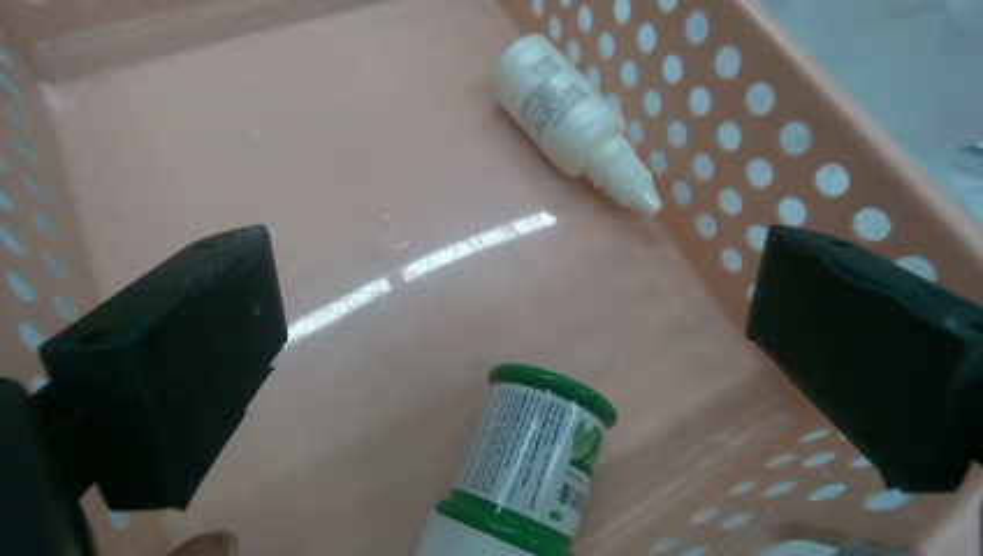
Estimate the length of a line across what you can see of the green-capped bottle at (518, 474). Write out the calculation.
True size ≈ 3.2 cm
Edges: (467, 458), (586, 497)
Size in the image = √((586 - 467)² + (497 - 458)²) = 125 px
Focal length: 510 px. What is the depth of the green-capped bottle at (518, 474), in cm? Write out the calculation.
Distance = focal length × true size / size in the image = 510 × 3.2 / 125 = 13.1 cm
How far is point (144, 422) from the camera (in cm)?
5.7
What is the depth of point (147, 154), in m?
0.190
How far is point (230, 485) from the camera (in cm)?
14.7
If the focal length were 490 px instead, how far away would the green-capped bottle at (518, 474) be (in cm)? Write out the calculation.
Distance = focal length × true size / size in the image = 490 × 3.2 / 125 = 12.5 cm
